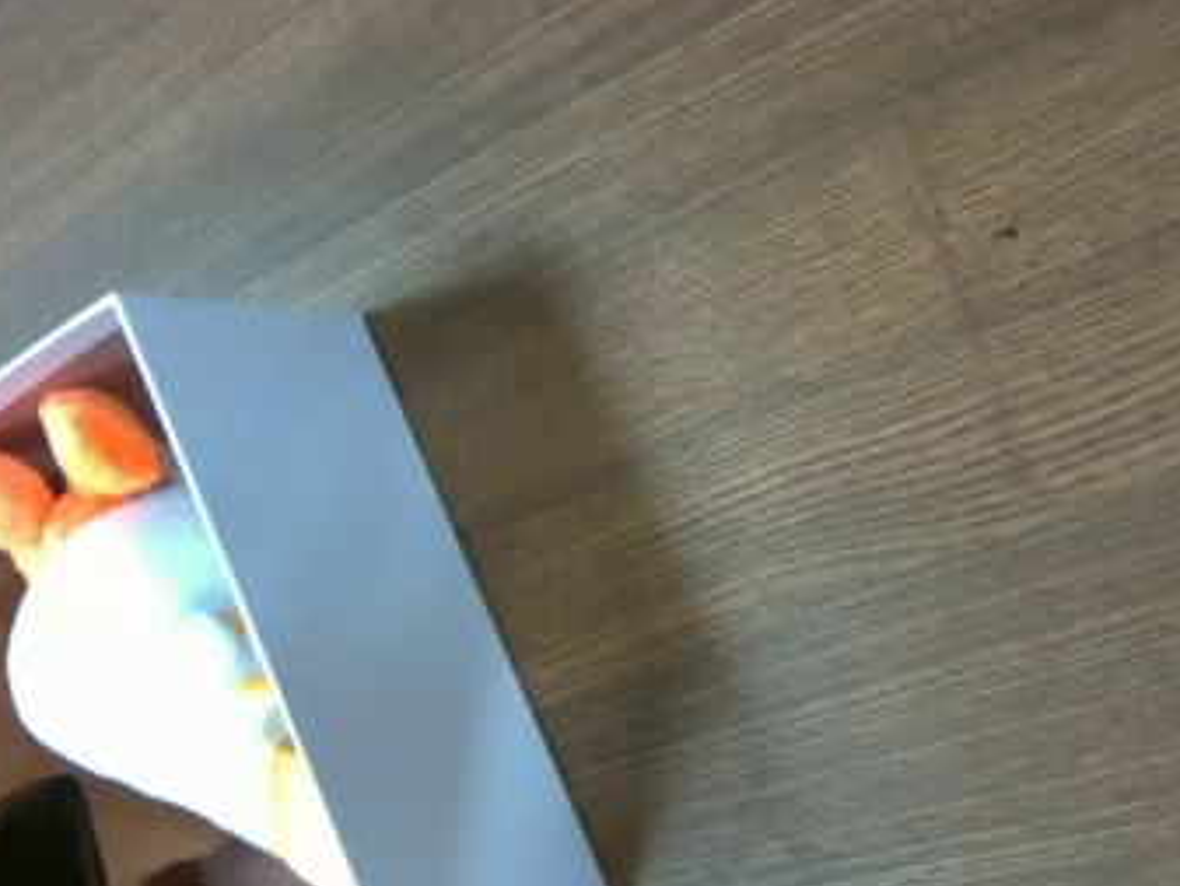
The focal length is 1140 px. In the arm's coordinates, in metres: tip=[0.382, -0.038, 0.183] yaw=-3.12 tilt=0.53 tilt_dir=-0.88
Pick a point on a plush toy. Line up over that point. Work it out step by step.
Plush toy: pixel (134, 670)
Going straight down, the gripper lands at: (949, 545)
Offset right in the image ≈ -0.192 m
Offset up in the image ≈ -0.033 m
Image right, in the arm's axes = (cos(yaw), sin(yaw)) = (cos(-3.12), sin(-3.12)) = (-1.000, -0.022)
Image up, in the arm's axes = (-sin(yaw), cos(yaw)) = (0.022, -1.000)
Move = offset right · image right + offset up · image up = -0.192 · (-1.000, -0.022) + (-0.033) · (0.022, -1.000) = (0.191, 0.037) m
New position = tip + move = (0.382, -0.038) + (0.191, 0.037) = (0.573, -0.001) m
Length of the move = √(0.191² + 0.037²) = 0.195 m
Lined up before the move (within 0.02 m)? 0.195 ≥ 0.02, so no
